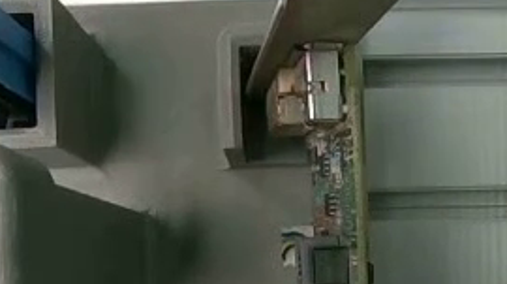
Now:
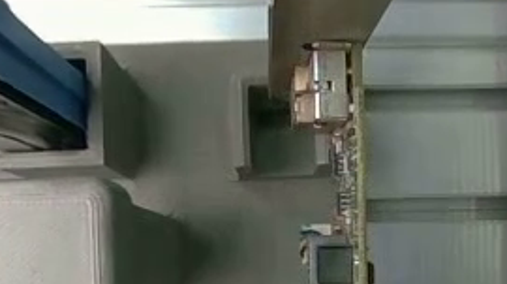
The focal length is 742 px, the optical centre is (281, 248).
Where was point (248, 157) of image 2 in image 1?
[240, 137]
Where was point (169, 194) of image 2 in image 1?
[145, 186]
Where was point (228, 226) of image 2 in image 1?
[216, 225]
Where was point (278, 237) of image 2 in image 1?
[278, 238]
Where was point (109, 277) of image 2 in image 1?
out of view
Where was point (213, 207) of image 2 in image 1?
[198, 202]
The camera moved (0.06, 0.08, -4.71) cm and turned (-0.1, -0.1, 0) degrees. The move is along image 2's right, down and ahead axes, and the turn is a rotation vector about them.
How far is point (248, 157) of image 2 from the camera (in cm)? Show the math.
In image 1: (240, 137)
Lens distortion: small
Without the rotation = (240, 137) rotated by (0.1, 0.1, 0) degrees = (241, 136)
Shift in y = 136 - 157 = -21 px
Pixels from centre = 136 - 248 = -112 px
Depth = (focal length * move down - pixels from centre * move ahead) / shift = (742 * 0.08 - (-112) * (-4.71)) / (-21) = (59.36 - 527.52) / (-21) = -468.16 / (-21) = 22.3 cm
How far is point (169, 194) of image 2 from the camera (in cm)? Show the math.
In image 1: (145, 186)
Lens distortion: small
Without the rotation = (145, 186) rotated by (0.1, 0.1, 0) degrees = (146, 185)
Shift in x = 146 - 169 = -23 px
Pixels from centre = 146 - 281 = -135 px
Depth = (focal length * move right - pixels from centre * move ahead) / shift = (742 * 0.06 - (-135) * (-4.71)) / (-23) = (44.52 - 635.85) / (-23) = -591.33 / (-23) = 25.7 cm
